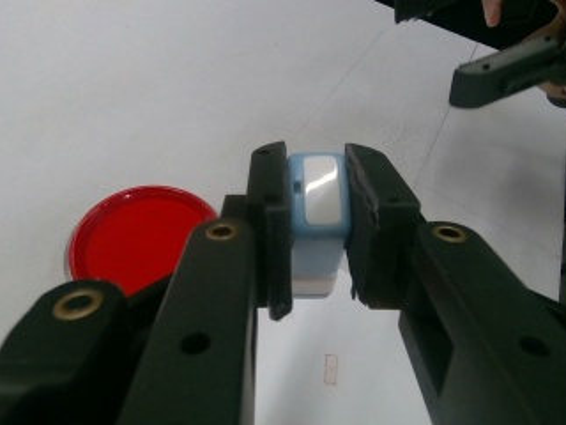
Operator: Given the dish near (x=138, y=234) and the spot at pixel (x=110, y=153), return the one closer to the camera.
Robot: dish near (x=138, y=234)
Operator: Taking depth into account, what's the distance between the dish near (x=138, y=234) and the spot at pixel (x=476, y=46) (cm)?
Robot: 40.4
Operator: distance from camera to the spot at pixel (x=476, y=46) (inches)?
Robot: 16.2
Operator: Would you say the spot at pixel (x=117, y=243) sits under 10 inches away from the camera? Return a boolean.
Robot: true
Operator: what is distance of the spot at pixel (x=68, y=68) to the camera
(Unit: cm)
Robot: 28.9
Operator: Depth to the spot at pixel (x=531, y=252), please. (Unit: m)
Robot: 0.254
